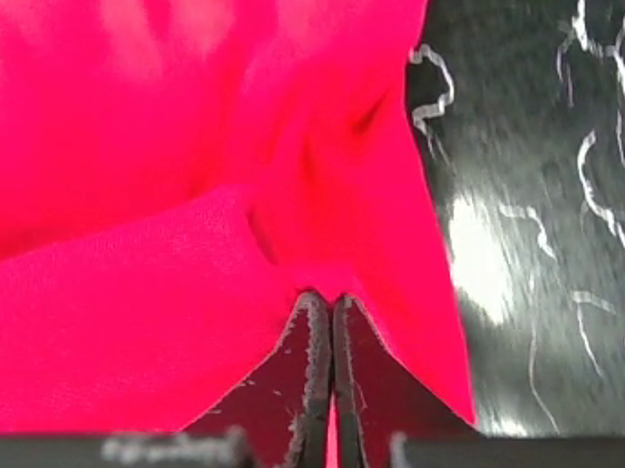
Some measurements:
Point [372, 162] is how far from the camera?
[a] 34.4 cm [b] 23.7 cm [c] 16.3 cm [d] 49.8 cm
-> [b] 23.7 cm
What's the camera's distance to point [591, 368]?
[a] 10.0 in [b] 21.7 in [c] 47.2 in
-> [a] 10.0 in
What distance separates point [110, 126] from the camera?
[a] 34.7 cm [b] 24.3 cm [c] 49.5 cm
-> [b] 24.3 cm
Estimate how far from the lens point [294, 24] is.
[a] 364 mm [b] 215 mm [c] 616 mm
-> [b] 215 mm
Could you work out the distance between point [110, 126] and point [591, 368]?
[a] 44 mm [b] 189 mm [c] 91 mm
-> [b] 189 mm
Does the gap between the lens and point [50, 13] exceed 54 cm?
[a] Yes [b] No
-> [b] No
